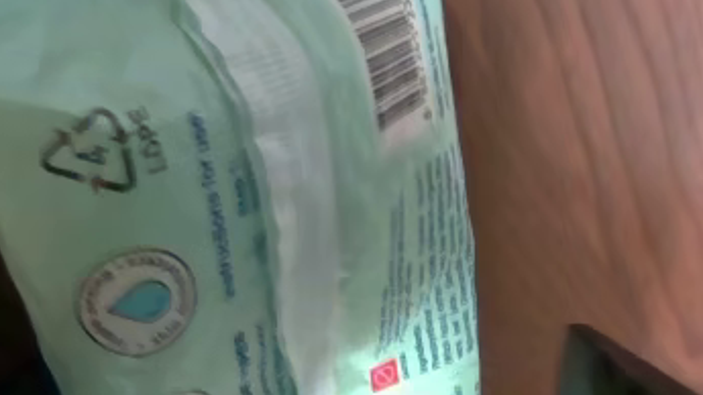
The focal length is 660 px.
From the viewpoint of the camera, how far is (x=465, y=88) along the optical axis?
14.5 centimetres

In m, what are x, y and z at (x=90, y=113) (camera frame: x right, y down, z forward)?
(-0.027, -0.009, 0.065)

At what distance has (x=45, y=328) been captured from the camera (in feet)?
0.223

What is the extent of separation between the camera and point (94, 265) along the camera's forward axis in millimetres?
68

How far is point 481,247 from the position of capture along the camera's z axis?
0.167m

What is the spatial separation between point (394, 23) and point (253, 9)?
0.025m

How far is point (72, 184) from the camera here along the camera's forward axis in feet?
0.214

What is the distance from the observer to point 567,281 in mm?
208

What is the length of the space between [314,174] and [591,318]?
16.9 cm

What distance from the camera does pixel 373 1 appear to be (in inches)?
3.68

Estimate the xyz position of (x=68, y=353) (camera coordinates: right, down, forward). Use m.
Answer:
(-0.031, 0.017, 0.070)

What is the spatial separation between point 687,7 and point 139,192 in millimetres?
204

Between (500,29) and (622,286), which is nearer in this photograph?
(500,29)

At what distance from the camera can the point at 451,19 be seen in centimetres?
13.6

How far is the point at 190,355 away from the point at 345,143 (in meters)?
0.034

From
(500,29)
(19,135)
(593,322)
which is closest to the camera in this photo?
(19,135)

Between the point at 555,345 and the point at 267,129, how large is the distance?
0.163 meters

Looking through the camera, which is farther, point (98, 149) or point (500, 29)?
point (500, 29)

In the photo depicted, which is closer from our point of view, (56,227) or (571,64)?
(56,227)

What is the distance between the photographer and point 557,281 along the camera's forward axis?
202mm

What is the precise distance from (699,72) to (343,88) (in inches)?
7.65

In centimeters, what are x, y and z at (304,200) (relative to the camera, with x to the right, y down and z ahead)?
(-0.6, 0.0, 8.6)

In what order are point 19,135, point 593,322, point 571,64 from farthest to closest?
point 593,322 → point 571,64 → point 19,135
